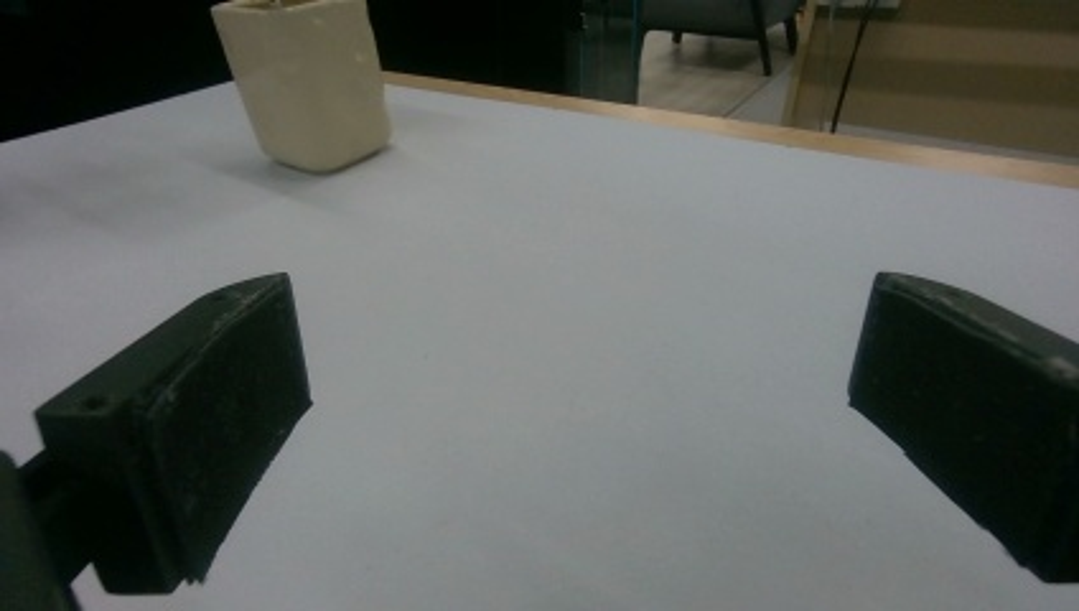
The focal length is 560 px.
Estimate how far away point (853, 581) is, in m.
0.149
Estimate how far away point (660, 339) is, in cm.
23.7
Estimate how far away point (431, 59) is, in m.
1.376
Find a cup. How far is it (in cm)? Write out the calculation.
Pixel: (306, 80)
Endpoints: (242, 96), (378, 62)
Size in pixels = √((378 - 242)² + (96 - 62)²) = 140 px
Actual size ≈ 9.7 cm
Distance = focal length · actual size / size in pixels = 560 · 9.7 / 140 = 38.8 cm
